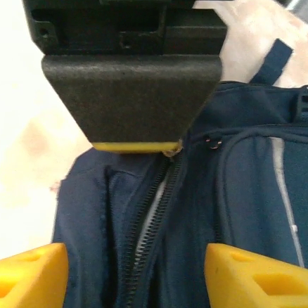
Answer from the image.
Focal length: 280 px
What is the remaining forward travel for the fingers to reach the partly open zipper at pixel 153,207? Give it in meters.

0.038 meters

